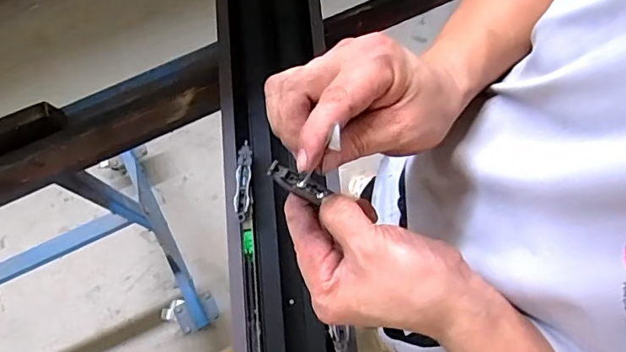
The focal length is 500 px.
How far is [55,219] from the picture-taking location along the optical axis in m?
1.510

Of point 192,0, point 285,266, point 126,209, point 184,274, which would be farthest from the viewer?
point 192,0

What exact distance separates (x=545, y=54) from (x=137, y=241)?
52.74 inches

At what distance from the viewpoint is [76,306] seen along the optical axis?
1.404 metres

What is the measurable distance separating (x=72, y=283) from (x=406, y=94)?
137.4 cm

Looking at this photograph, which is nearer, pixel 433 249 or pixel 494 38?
pixel 433 249

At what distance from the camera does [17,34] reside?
1.632m

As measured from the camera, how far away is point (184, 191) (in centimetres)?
150.3

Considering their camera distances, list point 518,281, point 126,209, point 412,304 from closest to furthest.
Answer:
1. point 412,304
2. point 518,281
3. point 126,209

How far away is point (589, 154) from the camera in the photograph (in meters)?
0.287

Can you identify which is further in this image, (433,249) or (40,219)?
(40,219)

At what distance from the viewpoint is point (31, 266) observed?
112.6 centimetres

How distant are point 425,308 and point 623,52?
175 millimetres

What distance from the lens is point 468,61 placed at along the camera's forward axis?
1.241 feet

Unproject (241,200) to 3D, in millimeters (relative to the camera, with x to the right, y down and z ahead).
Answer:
(-83, 29, 581)

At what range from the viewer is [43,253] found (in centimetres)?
112.9

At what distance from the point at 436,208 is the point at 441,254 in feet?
0.355

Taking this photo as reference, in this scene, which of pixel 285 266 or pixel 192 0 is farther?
pixel 192 0

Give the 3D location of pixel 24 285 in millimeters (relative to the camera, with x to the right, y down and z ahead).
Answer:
(-822, 310, 1405)

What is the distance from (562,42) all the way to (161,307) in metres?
1.317

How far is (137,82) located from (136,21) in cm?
109.1

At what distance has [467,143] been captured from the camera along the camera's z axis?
386mm

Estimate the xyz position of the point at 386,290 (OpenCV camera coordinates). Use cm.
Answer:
(4.4, 6.8, 30.2)
